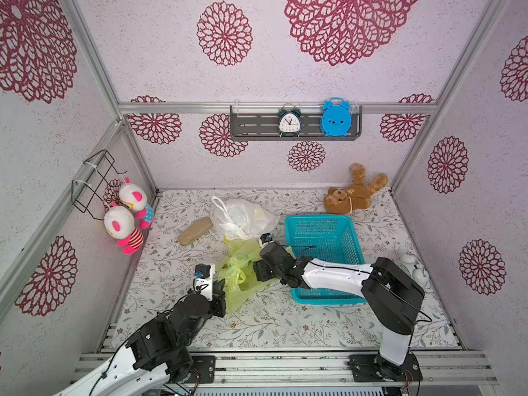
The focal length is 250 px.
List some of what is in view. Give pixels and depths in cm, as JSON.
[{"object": "blue alarm clock", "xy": [336, 117], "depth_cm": 91.7}, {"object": "brown teddy bear", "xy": [338, 202], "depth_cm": 107.5}, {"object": "black wire rack", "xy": [90, 188], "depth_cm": 76.9}, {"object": "dark green alarm clock", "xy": [289, 121], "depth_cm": 91.5}]
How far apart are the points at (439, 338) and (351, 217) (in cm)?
53.2
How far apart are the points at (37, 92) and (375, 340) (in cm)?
117.2
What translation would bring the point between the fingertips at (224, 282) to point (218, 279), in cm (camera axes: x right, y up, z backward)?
-1.2, 1.6, 2.3
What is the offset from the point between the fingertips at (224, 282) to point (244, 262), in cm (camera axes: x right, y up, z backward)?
5.7, 5.5, -2.4
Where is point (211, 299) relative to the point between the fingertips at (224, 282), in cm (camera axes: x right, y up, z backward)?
-1.7, -1.4, 10.2
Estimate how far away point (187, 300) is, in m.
0.54
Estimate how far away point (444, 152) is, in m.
0.95
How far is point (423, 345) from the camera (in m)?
0.80
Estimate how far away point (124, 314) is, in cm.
86.5
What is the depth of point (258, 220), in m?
1.03
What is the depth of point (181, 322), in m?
0.52
